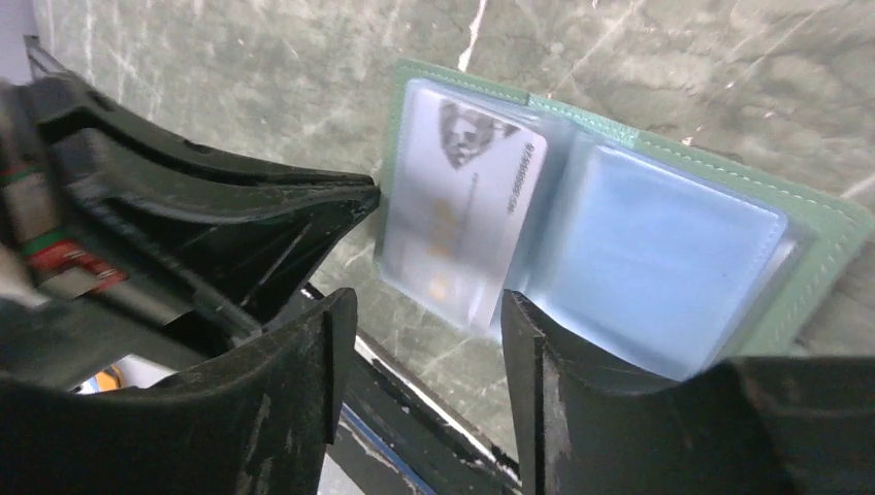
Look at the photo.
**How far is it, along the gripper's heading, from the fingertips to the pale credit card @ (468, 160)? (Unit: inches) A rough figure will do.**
2 in

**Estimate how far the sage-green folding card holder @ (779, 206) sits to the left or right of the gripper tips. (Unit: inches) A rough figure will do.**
right 4 in

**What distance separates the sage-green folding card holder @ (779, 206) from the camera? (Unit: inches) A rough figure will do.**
5 in

